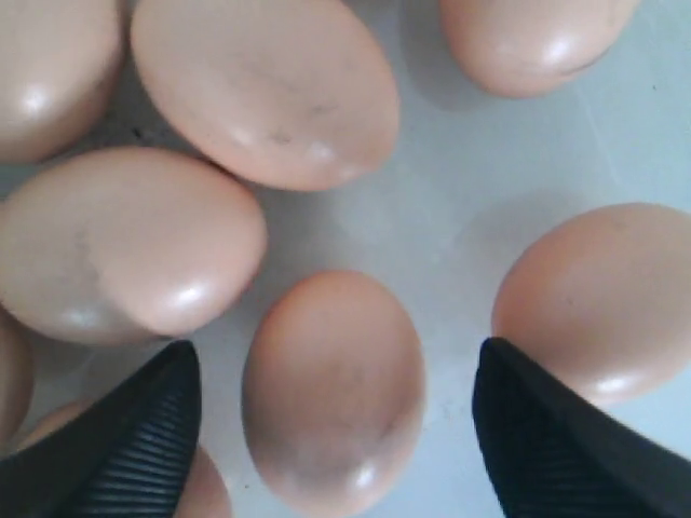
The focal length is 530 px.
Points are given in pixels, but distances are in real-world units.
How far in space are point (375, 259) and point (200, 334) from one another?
51mm

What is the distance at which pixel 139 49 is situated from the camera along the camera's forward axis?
92 millimetres

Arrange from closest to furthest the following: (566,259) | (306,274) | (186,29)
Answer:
(186,29) < (566,259) < (306,274)

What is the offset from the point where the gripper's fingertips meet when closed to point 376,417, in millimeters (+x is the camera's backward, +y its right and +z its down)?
(20, 7, 2)

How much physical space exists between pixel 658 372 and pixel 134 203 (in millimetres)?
105

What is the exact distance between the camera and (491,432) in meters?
0.111

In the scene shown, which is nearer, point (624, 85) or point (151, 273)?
point (151, 273)

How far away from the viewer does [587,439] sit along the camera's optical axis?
0.258 feet

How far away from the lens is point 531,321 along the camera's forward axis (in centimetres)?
11.3

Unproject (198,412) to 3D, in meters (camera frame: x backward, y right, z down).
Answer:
(-0.116, -0.031, 0.038)

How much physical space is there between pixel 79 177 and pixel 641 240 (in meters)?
0.111

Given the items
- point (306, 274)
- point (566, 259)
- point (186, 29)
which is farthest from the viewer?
point (306, 274)

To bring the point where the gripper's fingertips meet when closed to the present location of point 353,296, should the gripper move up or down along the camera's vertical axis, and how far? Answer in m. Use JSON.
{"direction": "up", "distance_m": 0.020}

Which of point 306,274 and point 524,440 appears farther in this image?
point 306,274

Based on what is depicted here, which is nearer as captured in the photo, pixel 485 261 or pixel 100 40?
pixel 100 40

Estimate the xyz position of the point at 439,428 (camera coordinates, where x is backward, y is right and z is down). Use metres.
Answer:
(-0.154, 0.028, 0.055)

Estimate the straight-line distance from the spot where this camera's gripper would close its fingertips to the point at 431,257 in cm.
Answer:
4.5

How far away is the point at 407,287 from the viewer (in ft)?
0.485

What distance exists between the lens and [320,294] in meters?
0.108

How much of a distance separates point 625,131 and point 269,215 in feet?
0.329

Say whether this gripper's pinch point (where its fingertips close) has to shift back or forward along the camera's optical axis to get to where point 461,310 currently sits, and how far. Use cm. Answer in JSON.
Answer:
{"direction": "forward", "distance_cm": 3.0}

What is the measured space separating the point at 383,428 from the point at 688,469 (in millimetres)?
48

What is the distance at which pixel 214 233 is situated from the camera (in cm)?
9.9

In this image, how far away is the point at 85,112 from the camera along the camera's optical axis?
0.102 m

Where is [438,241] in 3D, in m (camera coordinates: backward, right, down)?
(-0.147, 0.026, 0.001)

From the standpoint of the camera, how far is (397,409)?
102 millimetres

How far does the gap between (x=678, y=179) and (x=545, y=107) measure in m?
0.044
